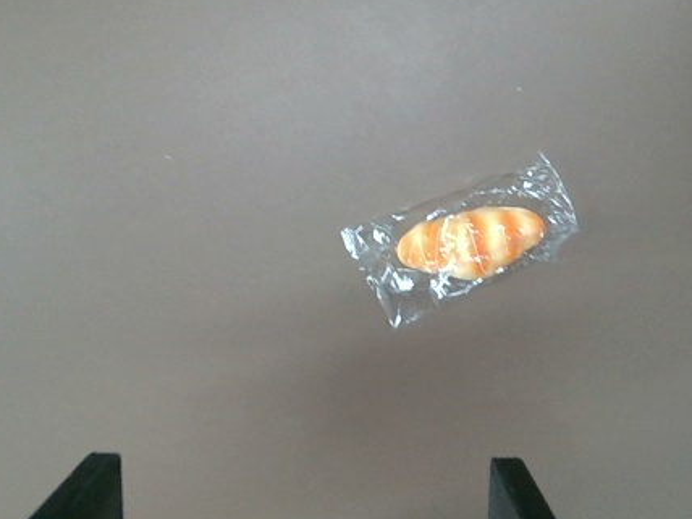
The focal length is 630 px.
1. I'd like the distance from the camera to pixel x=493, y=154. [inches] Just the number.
21.9
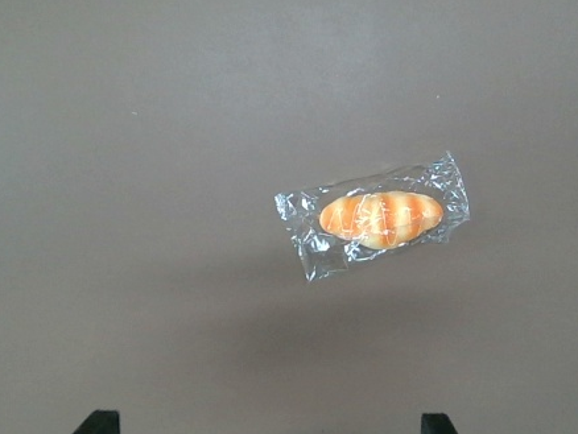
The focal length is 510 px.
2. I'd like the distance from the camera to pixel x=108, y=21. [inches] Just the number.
21.2
